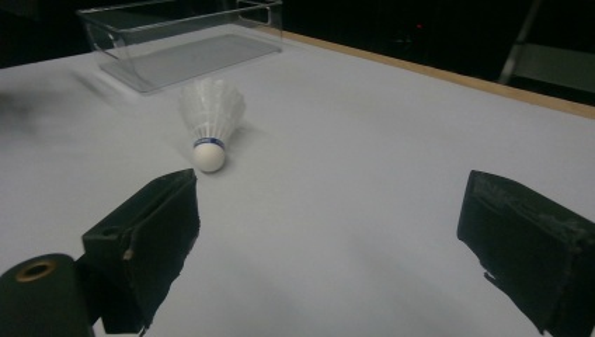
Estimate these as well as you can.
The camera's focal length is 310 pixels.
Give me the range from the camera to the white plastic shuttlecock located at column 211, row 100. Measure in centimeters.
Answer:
27.3 cm
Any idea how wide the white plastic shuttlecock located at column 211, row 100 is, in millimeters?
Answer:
52 mm
